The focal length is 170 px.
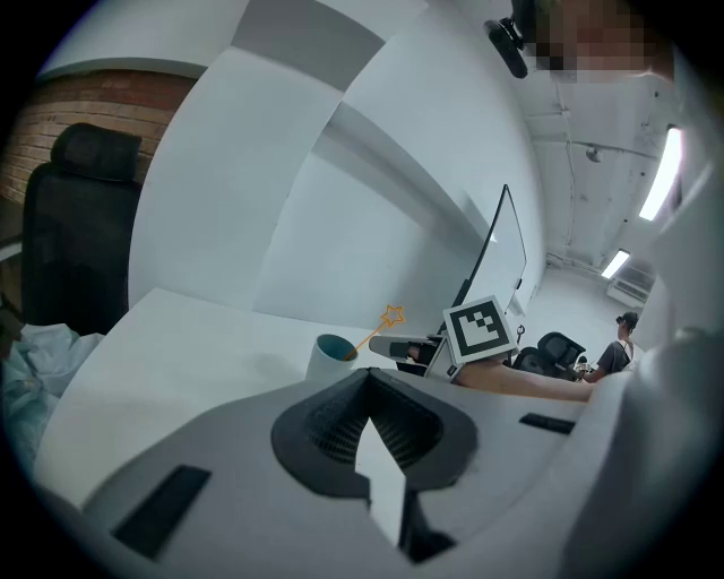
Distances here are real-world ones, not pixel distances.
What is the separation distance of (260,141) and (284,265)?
1.412ft

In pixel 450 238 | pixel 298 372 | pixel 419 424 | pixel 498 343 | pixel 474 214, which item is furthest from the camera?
pixel 450 238

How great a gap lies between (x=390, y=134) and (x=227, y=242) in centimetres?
63.2

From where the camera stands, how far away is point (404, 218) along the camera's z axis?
824 millimetres

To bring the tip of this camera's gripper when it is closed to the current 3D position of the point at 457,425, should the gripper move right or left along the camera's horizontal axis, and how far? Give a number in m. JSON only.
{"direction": "right", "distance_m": 0.024}

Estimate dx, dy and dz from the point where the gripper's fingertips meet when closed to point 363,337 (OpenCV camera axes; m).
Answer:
(-0.011, 0.144, 0.532)

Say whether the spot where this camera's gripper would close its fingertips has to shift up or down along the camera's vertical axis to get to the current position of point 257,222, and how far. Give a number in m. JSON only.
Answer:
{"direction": "up", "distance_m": 0.223}

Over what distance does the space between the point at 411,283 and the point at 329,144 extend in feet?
2.71

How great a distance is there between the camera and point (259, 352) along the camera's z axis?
335 mm

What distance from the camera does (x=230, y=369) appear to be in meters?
0.25

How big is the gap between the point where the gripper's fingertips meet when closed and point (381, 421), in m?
0.04

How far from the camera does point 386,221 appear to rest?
0.78 meters

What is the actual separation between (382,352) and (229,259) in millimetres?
451

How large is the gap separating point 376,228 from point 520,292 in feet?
9.60

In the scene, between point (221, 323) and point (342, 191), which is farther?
point (342, 191)

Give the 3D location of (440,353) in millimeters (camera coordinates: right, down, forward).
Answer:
(81, 71, 166)

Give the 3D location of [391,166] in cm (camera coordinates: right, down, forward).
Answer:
(12.6, -55.1, 68.4)

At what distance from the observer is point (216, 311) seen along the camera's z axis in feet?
1.23

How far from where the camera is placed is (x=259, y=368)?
0.970ft

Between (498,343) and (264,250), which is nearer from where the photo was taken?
(498,343)

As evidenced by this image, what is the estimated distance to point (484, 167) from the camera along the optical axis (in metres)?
0.79

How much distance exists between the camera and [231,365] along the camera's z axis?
10.32 inches

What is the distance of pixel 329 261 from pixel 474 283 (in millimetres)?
711

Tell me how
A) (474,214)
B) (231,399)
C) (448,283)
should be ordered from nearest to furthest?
(231,399), (474,214), (448,283)

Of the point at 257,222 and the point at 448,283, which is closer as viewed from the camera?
the point at 257,222

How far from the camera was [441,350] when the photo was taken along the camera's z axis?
6.59 inches

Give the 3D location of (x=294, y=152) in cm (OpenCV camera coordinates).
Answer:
(-18.6, -35.9, 36.6)
